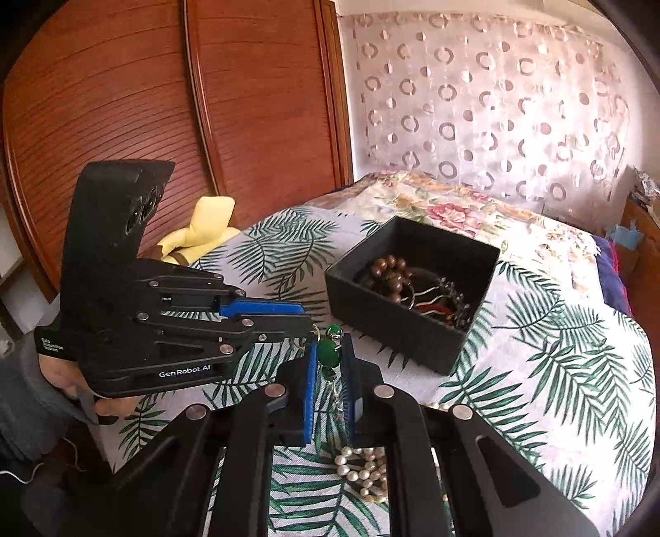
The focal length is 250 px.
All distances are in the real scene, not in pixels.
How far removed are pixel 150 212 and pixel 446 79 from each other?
2.087 m

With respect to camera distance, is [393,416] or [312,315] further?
[312,315]

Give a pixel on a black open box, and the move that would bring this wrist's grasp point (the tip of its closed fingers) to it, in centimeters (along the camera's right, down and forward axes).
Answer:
[396,318], offset (4.8, -0.7, 5.2)

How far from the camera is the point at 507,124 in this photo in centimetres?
122.0

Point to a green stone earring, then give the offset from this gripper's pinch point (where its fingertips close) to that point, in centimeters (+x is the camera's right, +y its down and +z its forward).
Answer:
(328, 355), offset (-0.1, -0.2, -1.8)

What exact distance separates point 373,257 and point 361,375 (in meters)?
0.188

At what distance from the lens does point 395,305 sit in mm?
175

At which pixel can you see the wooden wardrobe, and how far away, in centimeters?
[165, 124], 58.6 centimeters

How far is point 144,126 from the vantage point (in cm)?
53.0

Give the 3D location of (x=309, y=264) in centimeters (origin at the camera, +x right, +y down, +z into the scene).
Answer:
(-2.5, -1.9, 32.4)

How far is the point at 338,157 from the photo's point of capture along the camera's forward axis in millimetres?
1288

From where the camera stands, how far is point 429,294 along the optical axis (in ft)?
0.772

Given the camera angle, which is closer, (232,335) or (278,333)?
(232,335)

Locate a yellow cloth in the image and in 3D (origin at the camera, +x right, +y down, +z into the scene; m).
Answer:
[202, 231], at (-0.323, -0.120, 0.583)

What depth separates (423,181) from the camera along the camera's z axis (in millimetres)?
1257

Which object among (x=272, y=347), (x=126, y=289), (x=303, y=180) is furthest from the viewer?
(x=303, y=180)

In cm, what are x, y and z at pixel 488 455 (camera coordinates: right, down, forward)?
(4.6, 5.1, 4.9)

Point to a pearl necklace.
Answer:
(363, 471)

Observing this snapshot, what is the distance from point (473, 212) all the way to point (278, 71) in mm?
1061

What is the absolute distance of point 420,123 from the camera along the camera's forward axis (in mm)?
1651

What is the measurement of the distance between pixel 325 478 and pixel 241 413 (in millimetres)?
116

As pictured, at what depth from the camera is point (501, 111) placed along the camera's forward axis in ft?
3.887
